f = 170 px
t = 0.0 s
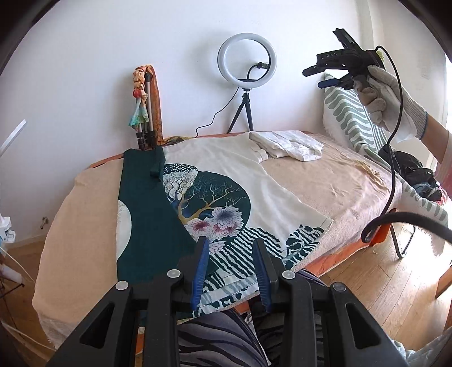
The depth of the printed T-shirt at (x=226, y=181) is 39.5 centimeters.
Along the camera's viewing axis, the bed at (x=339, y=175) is 43.6 centimeters out.
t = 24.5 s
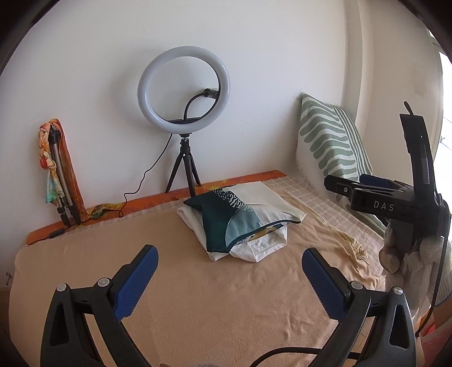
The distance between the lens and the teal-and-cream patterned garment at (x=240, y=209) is 42.2 centimeters.
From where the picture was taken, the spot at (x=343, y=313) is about 4.6 centimeters away.
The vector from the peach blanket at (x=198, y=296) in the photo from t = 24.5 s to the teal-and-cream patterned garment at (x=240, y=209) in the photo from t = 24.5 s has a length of 22.7 centimeters.
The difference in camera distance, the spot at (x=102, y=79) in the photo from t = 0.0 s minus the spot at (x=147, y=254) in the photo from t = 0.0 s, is 18.0 centimeters.
